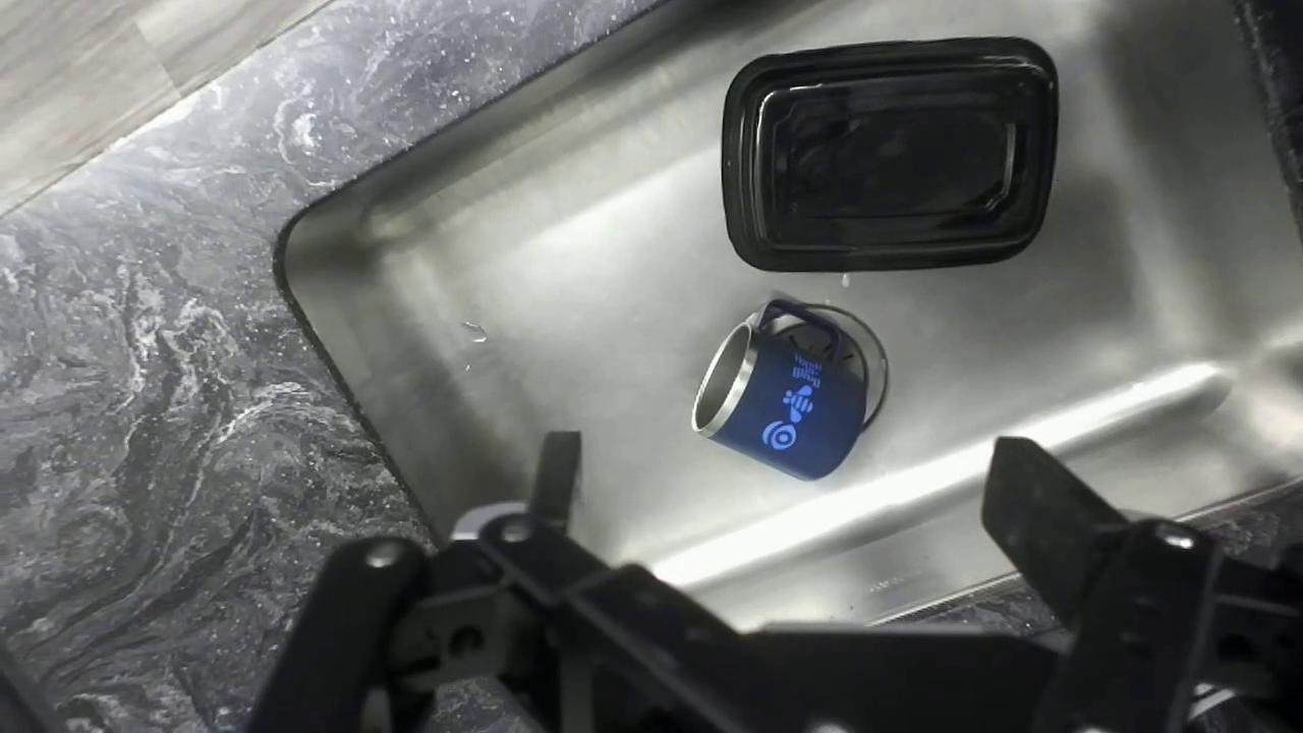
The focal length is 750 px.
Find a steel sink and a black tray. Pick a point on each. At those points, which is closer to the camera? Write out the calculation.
Steel sink: at (570, 275), depth ≈ 57.3 cm
Black tray: at (895, 164), depth ≈ 48.7 cm
Depths: 48.7 < 57.3
Closer: black tray
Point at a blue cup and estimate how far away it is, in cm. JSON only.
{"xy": [789, 407], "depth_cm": 51.0}
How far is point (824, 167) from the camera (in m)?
0.491
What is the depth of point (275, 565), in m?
0.511
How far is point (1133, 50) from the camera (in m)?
0.466
